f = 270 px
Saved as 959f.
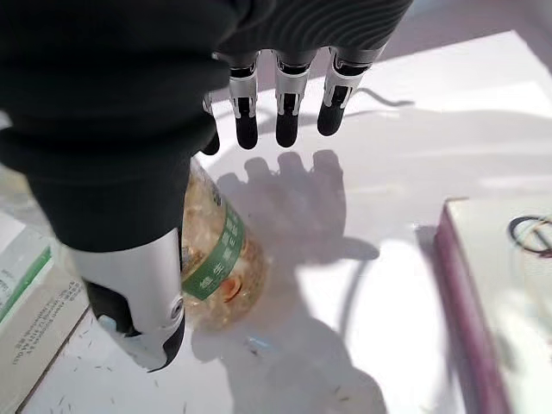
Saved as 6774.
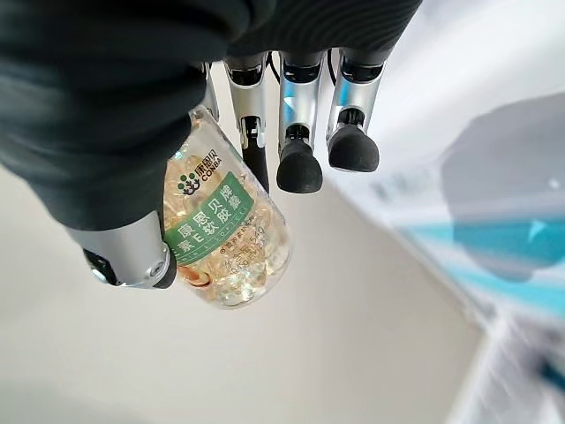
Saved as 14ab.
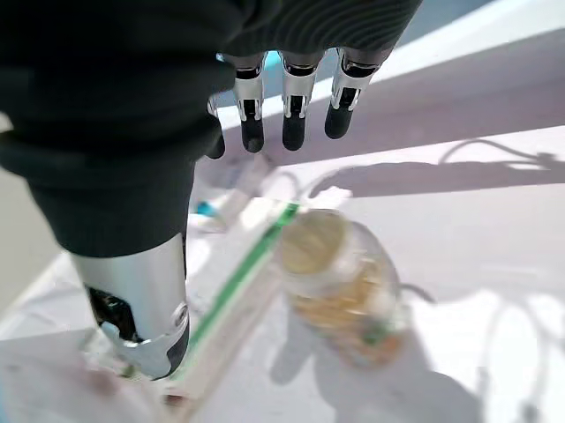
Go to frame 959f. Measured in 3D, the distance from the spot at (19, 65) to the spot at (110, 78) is 14 millimeters.
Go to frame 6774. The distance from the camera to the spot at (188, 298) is 535 millimeters.
